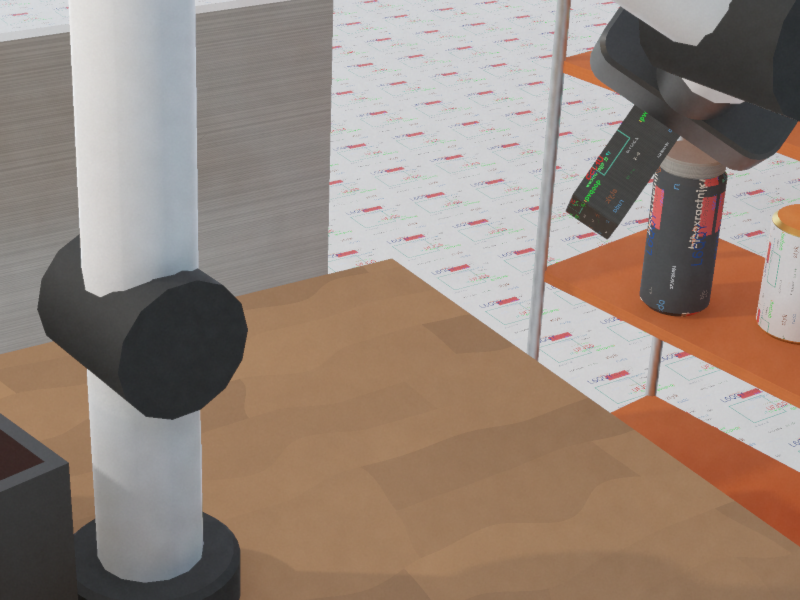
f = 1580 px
the spot at pixel column 135, row 446 depth (from camera) - 87 cm
measured depth of the spot at pixel column 138, row 458 - 87 cm
3D distance between the spot at pixel column 219, row 290 and the spot at pixel column 624, row 28 - 30 cm
distance between the spot at pixel column 222, row 208 and the spot at pixel column 135, row 446 - 58 cm
measured distance the spot at pixel column 138, row 458 to the spot at pixel column 652, row 154 - 41 cm
the spot at pixel column 219, row 290/the spot at pixel column 652, row 154 closer to camera - the spot at pixel column 219, row 290
the spot at pixel column 222, row 208 vs the spot at pixel column 300, row 583 closest - the spot at pixel column 300, row 583
distance camera to the spot at pixel column 624, row 28 - 96 cm
